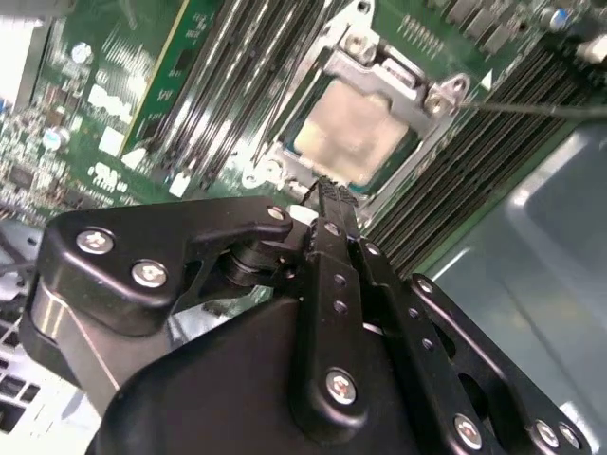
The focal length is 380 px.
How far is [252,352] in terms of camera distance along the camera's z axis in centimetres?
6.9

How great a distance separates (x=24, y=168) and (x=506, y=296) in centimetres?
24.9

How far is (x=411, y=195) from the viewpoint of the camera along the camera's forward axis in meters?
0.199

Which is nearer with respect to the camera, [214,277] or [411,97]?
[214,277]

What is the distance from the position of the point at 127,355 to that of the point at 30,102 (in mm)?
170

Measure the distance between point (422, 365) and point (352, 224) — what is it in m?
0.071

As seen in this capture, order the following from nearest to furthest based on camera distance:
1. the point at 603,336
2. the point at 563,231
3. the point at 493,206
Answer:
the point at 603,336 < the point at 563,231 < the point at 493,206

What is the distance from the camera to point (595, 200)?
0.531ft

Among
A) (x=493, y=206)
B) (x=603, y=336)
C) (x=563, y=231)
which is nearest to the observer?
(x=603, y=336)

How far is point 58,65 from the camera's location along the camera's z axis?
0.168 m

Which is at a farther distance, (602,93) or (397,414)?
(602,93)

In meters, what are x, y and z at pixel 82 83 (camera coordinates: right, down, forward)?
(-0.101, -0.066, 0.172)

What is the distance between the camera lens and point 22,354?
22.1 cm

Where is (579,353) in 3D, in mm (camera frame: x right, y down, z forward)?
(101, 46, 135)

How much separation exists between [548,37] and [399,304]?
14.4cm

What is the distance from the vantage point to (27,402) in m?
0.205

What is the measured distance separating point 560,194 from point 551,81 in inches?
2.08

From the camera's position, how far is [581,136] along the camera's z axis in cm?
18.1

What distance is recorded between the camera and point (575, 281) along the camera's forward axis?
0.150 metres

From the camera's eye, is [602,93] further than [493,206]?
No

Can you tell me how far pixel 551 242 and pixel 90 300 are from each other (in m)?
0.182

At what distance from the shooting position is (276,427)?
5.8 cm

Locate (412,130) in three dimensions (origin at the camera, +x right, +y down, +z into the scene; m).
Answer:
(0.053, -0.046, 0.180)
